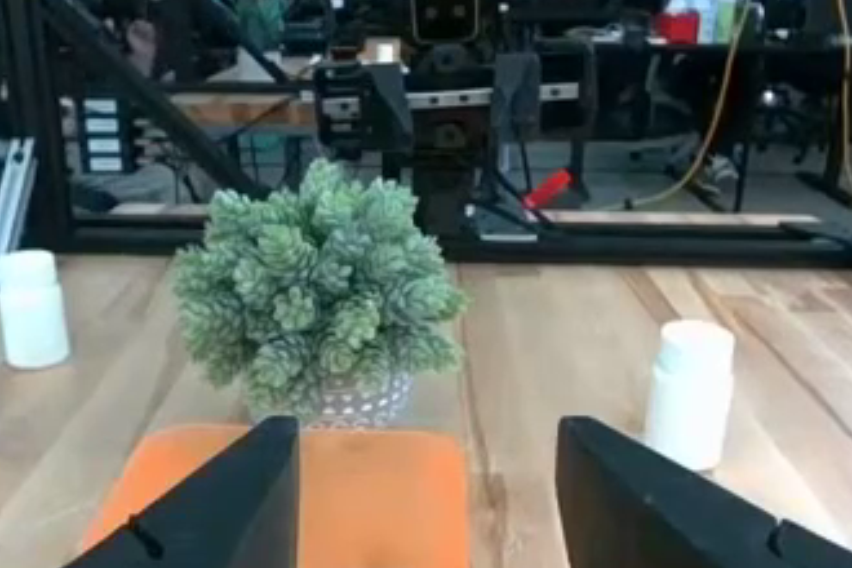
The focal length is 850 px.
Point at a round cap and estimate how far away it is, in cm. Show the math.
Location: (695, 344)
Endpoints: (661, 344), (733, 351)
Apparent size = √((733 - 661)² + (351 - 344)²) = 72 px
True size ≈ 3.5 cm
Distance = focal length × true size / apparent size = 850 × 3.5 / 72 = 41.3 cm
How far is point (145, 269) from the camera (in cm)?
73.7
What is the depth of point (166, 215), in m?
0.84
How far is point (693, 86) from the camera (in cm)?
368.6
